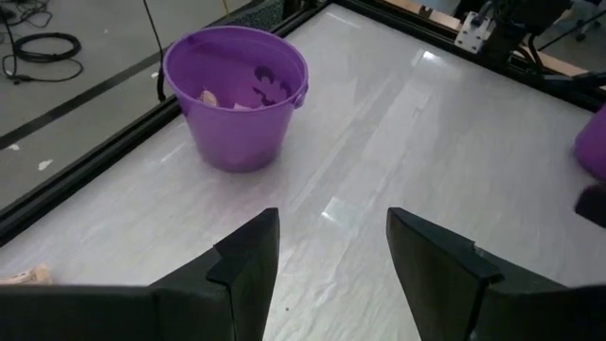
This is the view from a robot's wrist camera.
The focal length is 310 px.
The range from the camera to the purple bucket @ <232, 61> is 38.7 cm.
From the hand camera's perspective, the purple bucket @ <232, 61> is offset from the gripper centerline by 5.7 cm up.
In the left-right direction, the purple bucket @ <232, 61> is displaced from the claw by 10.4 cm left.
